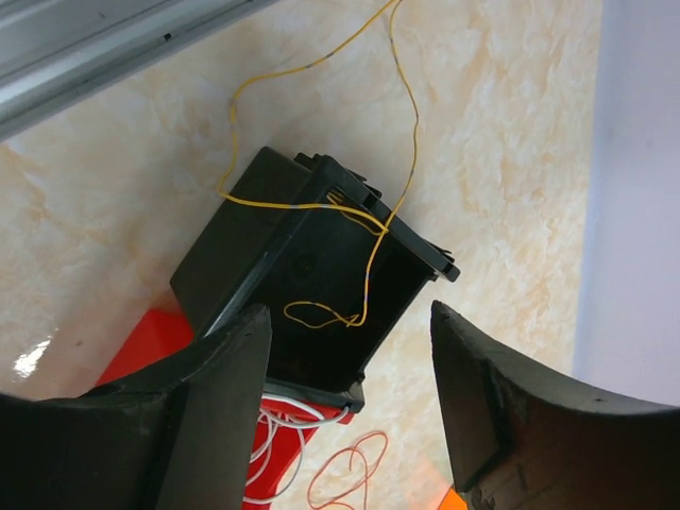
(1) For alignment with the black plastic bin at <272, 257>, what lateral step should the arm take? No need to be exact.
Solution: 3 cm to the left, approximately.
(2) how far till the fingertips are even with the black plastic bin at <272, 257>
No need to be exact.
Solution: 4 cm.
